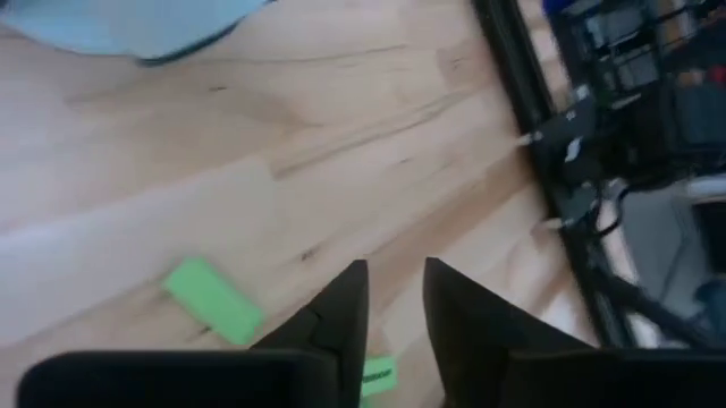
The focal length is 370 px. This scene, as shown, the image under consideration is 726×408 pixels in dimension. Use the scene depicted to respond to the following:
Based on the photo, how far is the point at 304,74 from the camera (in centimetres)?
26.7

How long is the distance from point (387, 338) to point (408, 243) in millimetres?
76

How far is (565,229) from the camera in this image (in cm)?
44.5

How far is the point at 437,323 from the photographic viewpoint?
0.09 m

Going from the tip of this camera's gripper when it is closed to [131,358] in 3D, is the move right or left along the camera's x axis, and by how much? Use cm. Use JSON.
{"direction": "left", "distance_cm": 3.2}

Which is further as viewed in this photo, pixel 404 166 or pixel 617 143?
pixel 617 143

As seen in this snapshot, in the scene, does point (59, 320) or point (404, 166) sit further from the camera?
point (404, 166)

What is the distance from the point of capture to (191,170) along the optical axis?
0.21 m

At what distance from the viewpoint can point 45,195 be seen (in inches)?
6.60

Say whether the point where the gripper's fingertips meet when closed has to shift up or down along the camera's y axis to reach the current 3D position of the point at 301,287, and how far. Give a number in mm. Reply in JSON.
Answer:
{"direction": "down", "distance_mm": 32}

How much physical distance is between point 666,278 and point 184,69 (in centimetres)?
399.2

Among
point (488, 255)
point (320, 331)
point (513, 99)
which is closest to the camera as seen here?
point (320, 331)

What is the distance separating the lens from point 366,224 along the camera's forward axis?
0.28 metres

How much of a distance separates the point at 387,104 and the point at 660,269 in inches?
147.61

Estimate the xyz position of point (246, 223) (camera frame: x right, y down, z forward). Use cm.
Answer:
(-7.2, 1.0, 22.2)

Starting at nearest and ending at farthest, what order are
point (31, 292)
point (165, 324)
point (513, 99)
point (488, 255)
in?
point (31, 292) < point (165, 324) < point (488, 255) < point (513, 99)

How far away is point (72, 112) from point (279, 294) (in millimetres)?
144

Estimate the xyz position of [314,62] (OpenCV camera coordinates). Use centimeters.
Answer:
(-3.8, -10.8, 27.4)

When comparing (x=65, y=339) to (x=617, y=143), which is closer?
(x=65, y=339)

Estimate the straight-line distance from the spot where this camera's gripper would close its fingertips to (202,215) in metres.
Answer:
0.14

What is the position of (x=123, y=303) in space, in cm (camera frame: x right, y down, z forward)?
(-11.9, 4.7, 17.9)

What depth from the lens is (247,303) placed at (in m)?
0.21

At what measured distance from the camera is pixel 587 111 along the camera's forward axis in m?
0.52

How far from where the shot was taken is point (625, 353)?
0.04 metres

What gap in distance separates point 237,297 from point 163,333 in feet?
0.13

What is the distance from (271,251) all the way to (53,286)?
0.10m

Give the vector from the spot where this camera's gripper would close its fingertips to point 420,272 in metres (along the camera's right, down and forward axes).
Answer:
(0.035, 0.034, 0.193)
